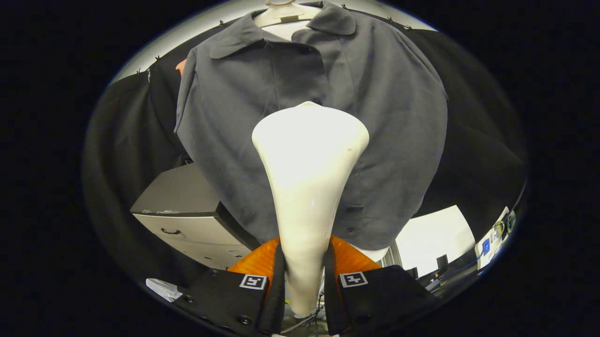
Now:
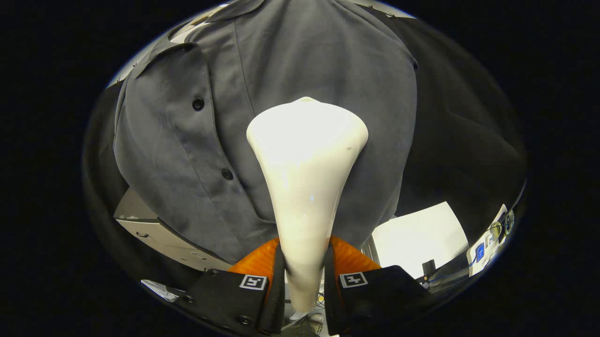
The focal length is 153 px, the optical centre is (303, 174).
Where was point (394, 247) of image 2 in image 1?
[412, 243]
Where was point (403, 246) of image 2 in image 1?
[420, 243]
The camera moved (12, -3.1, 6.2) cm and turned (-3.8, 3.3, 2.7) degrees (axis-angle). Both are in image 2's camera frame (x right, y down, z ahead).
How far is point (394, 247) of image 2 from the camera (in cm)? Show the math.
In image 1: (412, 243)
Lens distortion: too large to triangulate
Depth by eye ≈ 47.6 cm
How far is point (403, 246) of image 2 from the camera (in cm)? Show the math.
In image 1: (420, 243)
Lens distortion: too large to triangulate
Depth by eye ≈ 46.6 cm
